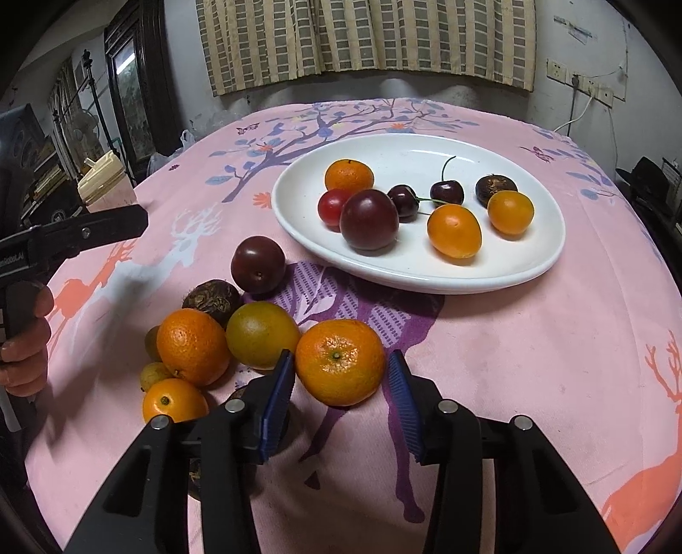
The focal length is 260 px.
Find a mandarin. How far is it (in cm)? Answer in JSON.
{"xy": [340, 362], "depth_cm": 10.8}
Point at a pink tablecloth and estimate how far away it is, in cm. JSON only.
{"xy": [533, 362], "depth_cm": 11.8}
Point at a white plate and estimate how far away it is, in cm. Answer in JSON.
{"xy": [383, 272], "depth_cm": 12.8}
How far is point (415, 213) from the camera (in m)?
0.208
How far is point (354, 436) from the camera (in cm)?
11.2
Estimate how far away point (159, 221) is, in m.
0.276
